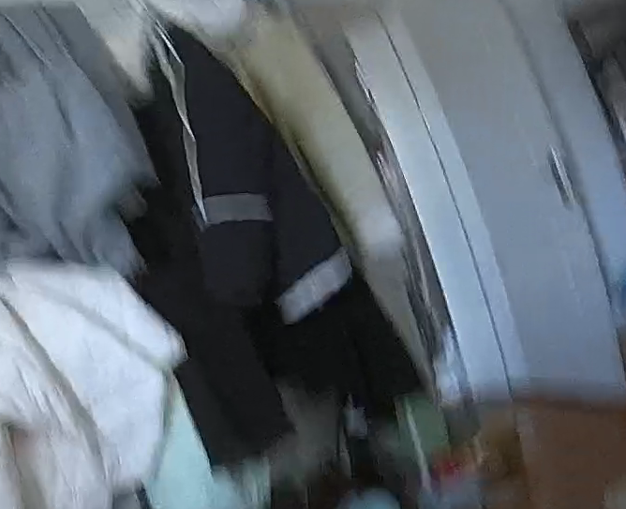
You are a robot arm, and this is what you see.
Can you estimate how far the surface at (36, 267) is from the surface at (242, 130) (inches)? around 21.4 in
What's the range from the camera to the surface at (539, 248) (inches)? around 120.6 in
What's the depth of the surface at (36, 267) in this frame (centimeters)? around 137.9 cm
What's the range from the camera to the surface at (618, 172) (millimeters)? around 2793 mm
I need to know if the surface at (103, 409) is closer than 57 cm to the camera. no
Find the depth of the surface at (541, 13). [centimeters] around 292.1 cm
